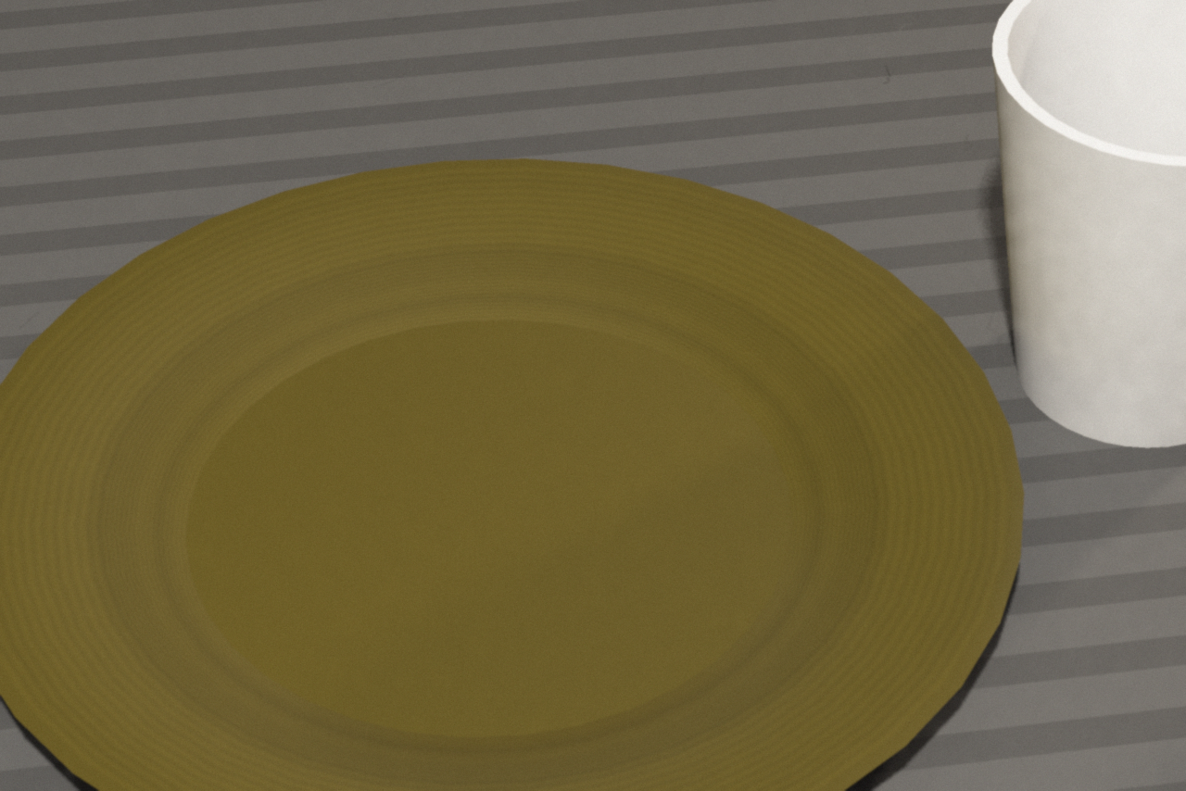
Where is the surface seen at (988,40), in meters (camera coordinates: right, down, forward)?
(0.101, -0.090, 0.772)

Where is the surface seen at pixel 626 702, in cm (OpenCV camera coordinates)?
(0.7, 6.0, 59.5)

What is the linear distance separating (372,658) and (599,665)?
0.045 m

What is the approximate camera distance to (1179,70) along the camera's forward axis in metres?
0.658

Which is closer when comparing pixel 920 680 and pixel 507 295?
pixel 920 680

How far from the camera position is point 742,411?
2.163ft

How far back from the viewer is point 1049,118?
604 millimetres

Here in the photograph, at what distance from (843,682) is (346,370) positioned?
0.146 meters

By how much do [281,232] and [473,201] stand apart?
4.5 centimetres

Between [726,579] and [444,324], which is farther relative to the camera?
[444,324]

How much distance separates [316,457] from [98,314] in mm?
63

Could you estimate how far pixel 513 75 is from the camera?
0.763m

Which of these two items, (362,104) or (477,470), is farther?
(362,104)

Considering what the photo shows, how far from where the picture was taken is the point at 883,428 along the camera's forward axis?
0.644 m

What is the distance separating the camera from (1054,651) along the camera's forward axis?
609 mm

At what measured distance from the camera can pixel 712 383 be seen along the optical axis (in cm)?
66.6

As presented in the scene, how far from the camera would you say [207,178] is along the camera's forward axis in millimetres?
732

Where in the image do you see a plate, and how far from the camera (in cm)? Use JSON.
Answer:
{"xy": [498, 496], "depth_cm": 64.0}
